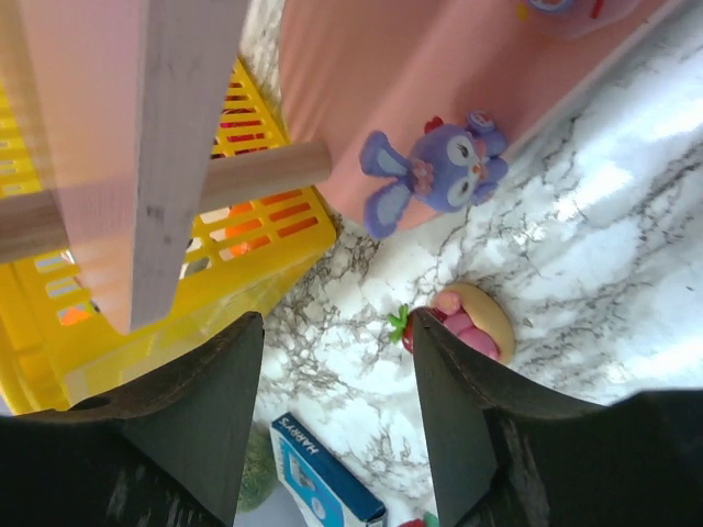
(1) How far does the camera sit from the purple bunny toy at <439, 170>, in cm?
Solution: Approximately 17.1 centimeters.
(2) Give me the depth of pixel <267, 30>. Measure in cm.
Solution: Approximately 35.6 centimeters.
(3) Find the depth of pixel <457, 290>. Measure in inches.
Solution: Approximately 10.8 inches.
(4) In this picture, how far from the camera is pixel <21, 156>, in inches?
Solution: Approximately 9.7 inches.
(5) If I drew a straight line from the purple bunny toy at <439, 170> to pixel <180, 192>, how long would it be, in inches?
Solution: Approximately 4.2 inches.
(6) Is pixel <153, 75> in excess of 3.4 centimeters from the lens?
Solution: Yep.
